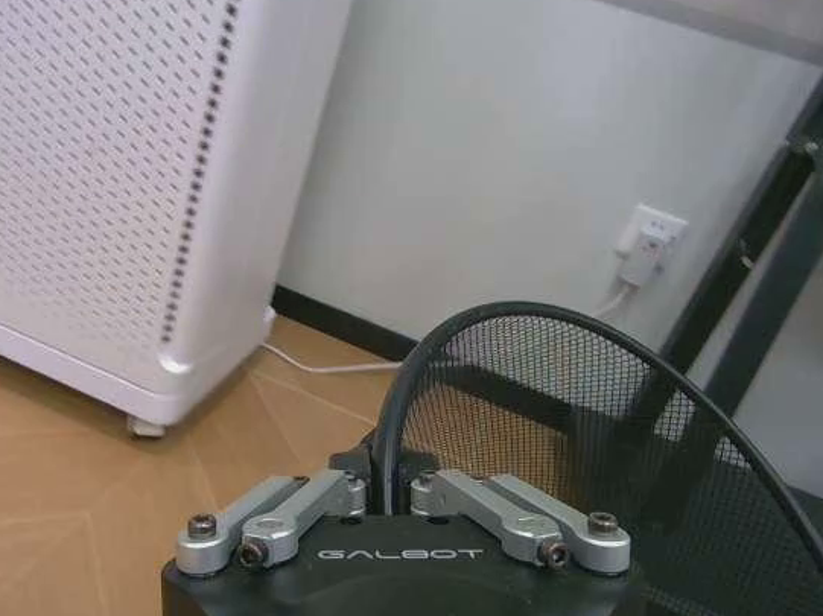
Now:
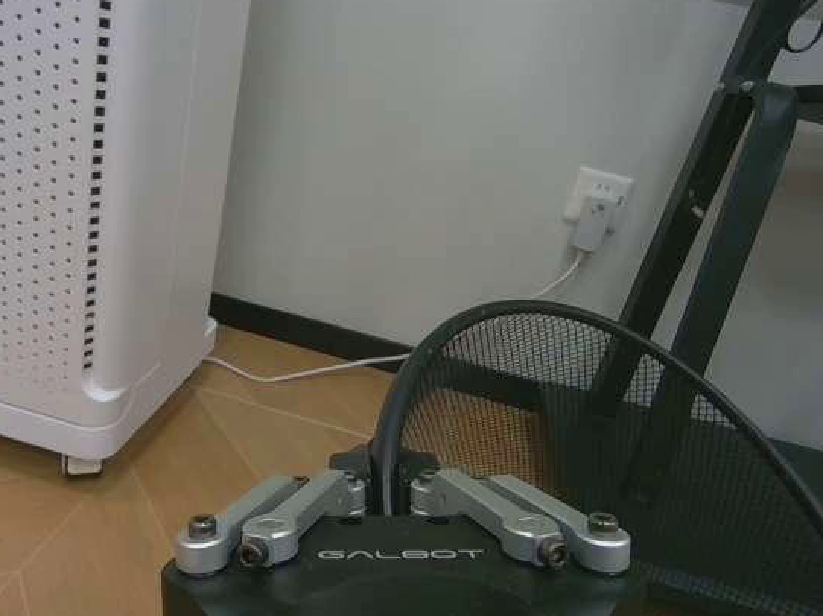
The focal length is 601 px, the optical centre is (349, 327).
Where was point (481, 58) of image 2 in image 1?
[553, 91]
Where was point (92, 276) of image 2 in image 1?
[181, 261]
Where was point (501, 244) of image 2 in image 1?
[551, 268]
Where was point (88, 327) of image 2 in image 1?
[171, 306]
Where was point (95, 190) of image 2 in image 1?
[194, 186]
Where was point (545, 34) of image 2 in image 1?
[618, 74]
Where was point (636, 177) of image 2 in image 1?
[691, 220]
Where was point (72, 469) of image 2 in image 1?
[137, 429]
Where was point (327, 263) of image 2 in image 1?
[382, 268]
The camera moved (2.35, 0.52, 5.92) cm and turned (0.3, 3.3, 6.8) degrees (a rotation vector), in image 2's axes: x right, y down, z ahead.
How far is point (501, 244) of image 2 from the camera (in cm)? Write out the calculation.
Match in image 1: (551, 268)
Lens distortion: small
Corrected for the turn = (551, 268) rotated by (-0.3, -3.3, -6.8) degrees = (505, 251)
Disparity in y = 251 - 244 = 7 px, too small to triangulate
Depth ≈ 101.2 cm
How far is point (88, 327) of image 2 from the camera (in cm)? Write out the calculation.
Match in image 1: (171, 306)
Lens distortion: small
Corrected for the turn = (171, 306) rotated by (-0.3, -3.3, -6.8) degrees = (132, 332)
Disparity in x = 132 - 88 = 44 px
Pixels from centre = 132 - 349 = -217 px
Depth = (focal length · move right - pixels from centre · move ahead) / disparity = (601 · 2.35 - (-217) · 5.92) / 44 = (1412.35 - (-1284.64)) / 44 = 2696.99 / 44 = 61.3 cm
